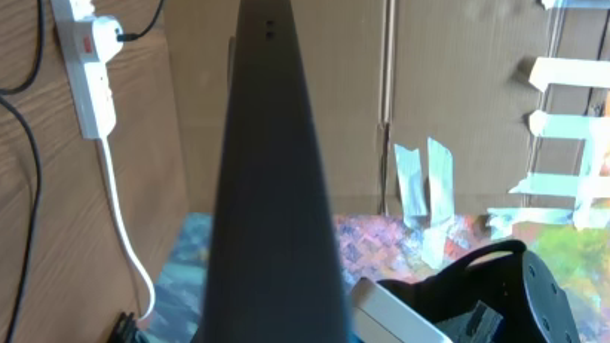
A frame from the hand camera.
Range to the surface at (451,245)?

1136 millimeters

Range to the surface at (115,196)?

677 millimeters

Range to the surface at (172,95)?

972 millimeters

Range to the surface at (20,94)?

465 millimeters

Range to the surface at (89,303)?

616 millimeters

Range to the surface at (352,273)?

1178 millimeters

